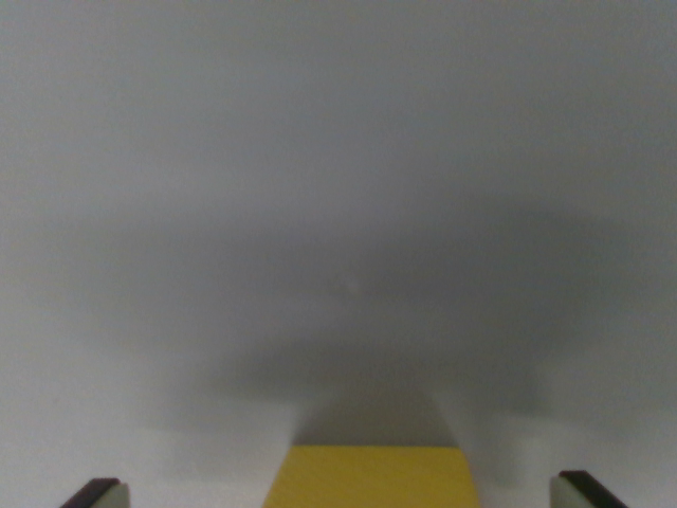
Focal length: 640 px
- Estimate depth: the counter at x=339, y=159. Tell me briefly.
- The camera sees the counter at x=339, y=159 at a depth of 162 millimetres.
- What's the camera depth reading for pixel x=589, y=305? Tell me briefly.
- Pixel x=589, y=305 sits 159 millimetres from the camera.
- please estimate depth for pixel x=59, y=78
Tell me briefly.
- Looking through the camera, pixel x=59, y=78 is about 165 millimetres away.
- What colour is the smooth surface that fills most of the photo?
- The surface is grey.
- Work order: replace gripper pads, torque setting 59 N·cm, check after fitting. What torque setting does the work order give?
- The work order gives a torque setting of 59 N·cm.
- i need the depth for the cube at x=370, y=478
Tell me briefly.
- From the lens, the cube at x=370, y=478 is about 150 millimetres away.
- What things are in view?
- A block, a plain smooth surface and the tips of two gripper fingers are in view.
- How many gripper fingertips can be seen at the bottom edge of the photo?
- Two.
